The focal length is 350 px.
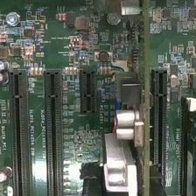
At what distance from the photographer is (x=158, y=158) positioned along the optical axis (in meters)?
0.21

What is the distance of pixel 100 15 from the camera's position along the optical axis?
19.7 cm

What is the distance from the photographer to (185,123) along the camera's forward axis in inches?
7.95

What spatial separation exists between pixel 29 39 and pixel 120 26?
0.05 metres

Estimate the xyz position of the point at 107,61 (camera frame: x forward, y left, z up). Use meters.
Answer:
(0.202, -0.005, 0.021)

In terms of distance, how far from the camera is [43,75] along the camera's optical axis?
0.20 meters

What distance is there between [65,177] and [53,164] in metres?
0.01

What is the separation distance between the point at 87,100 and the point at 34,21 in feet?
0.18

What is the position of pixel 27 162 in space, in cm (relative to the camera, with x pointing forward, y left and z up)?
(21.1, 4.2, -3.8)

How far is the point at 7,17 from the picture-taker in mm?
197

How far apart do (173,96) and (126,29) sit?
0.05m

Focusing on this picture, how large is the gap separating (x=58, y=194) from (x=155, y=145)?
6.6 cm

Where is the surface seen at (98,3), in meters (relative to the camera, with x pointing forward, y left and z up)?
(0.196, 0.000, 0.055)

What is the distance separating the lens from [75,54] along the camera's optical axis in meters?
0.20

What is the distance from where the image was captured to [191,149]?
0.20m

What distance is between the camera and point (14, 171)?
0.694 feet

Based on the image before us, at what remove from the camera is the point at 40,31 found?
0.20 m

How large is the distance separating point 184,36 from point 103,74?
53 mm
